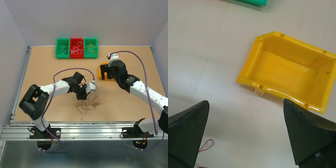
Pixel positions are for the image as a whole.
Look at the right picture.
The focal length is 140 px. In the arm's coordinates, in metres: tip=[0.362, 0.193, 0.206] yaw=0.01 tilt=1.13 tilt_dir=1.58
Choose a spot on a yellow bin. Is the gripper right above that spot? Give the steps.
Yellow bin: pixel (288, 70)
Where the gripper would land: (248, 112)
Gap right in the picture ≈ 0.099 m
Gap up in the picture ≈ 0.100 m
Picture right, in the arm's axes = (cos(yaw), sin(yaw)) = (cos(0.01), sin(0.01)) = (1.000, 0.010)
Picture up, in the arm's axes = (-sin(yaw), cos(yaw)) = (-0.010, 1.000)
Move = gap right × picture right + gap up × picture up = 0.099 × (1.000, 0.010) + 0.100 × (-0.010, 1.000) = (0.098, 0.101) m
New position = tip + move = (0.362, 0.193) + (0.098, 0.101) = (0.460, 0.294) m
Distance to move = √(0.098² + 0.101²) = 0.141 m
Lined up (within 0.02 m)? 0.141 ≥ 0.02, so no
